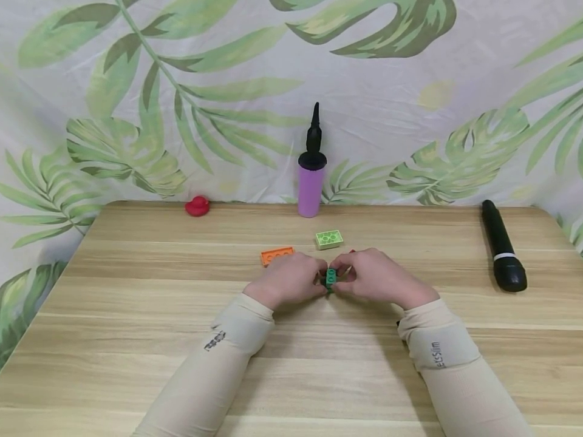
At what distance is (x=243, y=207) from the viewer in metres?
0.670

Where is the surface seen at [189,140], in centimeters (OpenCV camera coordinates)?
(-16.8, -14.3, 48.5)

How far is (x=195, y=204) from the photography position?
0.626 metres

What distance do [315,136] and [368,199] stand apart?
0.248m

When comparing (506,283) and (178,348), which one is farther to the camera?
(506,283)

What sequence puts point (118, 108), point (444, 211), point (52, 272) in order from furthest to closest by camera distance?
point (444, 211) > point (52, 272) > point (118, 108)

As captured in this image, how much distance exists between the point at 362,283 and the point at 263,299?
0.147m

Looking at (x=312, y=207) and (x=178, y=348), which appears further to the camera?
(x=312, y=207)

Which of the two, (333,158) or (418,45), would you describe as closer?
(418,45)

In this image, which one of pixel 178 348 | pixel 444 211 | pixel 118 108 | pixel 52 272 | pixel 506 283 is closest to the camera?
pixel 118 108

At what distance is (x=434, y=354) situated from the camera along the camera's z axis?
1.201 feet

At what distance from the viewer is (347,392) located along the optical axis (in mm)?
427

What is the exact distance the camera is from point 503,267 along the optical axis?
1.739ft

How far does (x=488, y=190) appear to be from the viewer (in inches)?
25.24

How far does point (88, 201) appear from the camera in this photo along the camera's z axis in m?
0.641

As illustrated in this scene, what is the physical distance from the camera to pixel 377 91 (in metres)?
0.430

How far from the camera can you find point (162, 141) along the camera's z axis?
47.8 centimetres

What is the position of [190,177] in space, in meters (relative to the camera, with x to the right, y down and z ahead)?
(-0.203, -0.090, 0.588)

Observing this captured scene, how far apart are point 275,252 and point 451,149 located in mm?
384

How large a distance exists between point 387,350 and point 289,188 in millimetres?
390

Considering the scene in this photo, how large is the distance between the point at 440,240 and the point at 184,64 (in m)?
0.577

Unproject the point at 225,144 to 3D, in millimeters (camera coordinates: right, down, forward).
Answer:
(-116, -144, 514)

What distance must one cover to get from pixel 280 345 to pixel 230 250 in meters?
0.220
